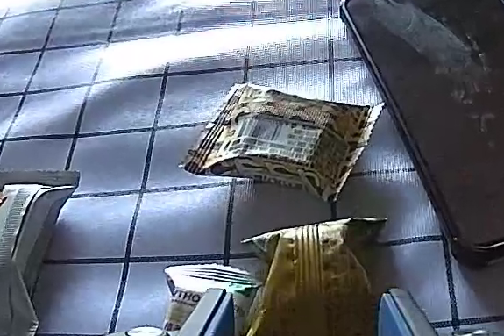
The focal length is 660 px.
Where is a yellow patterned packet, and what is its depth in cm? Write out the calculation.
Location: (283, 142)
Opposite edges: (272, 183), (290, 94)
Size in pixels = √((290 − 272)² + (183 − 94)²) = 91 px
Physical size ≈ 3.7 cm
Distance from the camera = focal length × physical size / size in pixels = 660 × 3.7 / 91 = 26.8 cm
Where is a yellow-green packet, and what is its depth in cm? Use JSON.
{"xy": [318, 291], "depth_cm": 20.0}
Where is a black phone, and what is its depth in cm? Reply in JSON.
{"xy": [485, 107], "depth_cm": 26.0}
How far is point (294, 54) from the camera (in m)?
0.32
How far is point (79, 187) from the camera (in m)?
0.28
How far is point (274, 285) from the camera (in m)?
0.20
